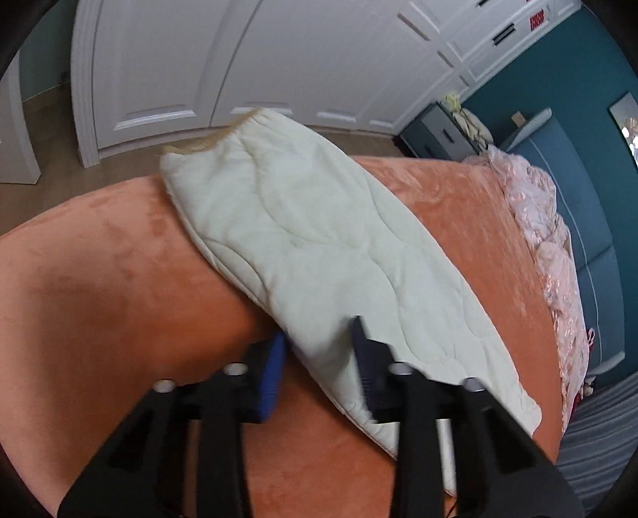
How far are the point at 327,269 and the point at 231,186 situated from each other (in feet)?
0.247

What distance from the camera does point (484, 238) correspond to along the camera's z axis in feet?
1.328

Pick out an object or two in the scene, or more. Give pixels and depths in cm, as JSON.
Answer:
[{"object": "cuff", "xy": [215, 139], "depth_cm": 14.7}, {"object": "sleeve", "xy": [319, 255], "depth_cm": 14.3}]

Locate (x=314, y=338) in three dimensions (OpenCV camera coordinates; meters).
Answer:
(-0.002, 0.040, 0.120)

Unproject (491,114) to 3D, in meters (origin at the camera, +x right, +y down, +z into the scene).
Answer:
(1.200, -1.007, 1.159)

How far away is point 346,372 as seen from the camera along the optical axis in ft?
0.383

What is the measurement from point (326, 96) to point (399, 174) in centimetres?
79.6

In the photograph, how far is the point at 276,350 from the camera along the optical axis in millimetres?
92

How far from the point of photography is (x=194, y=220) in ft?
0.396

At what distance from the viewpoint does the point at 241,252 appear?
0.399 feet

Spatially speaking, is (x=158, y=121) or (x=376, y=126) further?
(x=376, y=126)

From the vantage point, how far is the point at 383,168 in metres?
0.274

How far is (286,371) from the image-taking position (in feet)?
0.406

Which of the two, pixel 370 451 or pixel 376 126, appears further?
pixel 376 126

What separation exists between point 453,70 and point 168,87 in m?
1.394

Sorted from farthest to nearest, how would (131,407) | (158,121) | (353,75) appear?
(353,75) > (158,121) > (131,407)

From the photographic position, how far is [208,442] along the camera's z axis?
1.70 inches

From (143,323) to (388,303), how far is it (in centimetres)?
14.5
